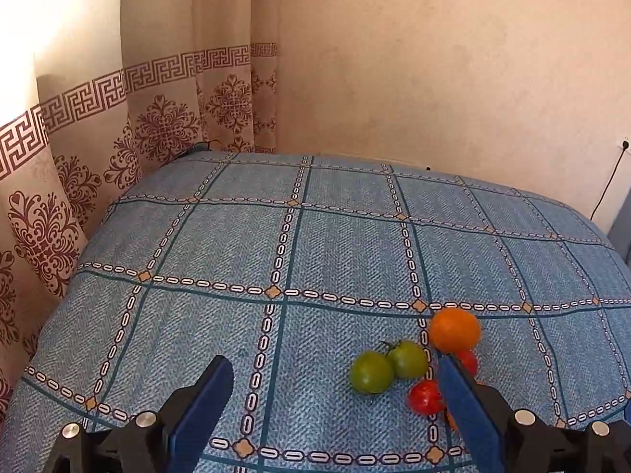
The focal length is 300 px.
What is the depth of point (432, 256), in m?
0.296
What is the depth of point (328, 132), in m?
0.987
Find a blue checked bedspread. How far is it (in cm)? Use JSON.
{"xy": [280, 265], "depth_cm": 26.5}
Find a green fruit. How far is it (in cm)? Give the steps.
Location: (371, 373)
Edges: (349, 372), (393, 372)
Apparent size = 393 − 349 = 44 px
Real size ≈ 2.9 cm
Distance = focal length × real size / apparent size = 300 × 2.9 / 44 = 19.8 cm
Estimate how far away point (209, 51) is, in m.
0.451
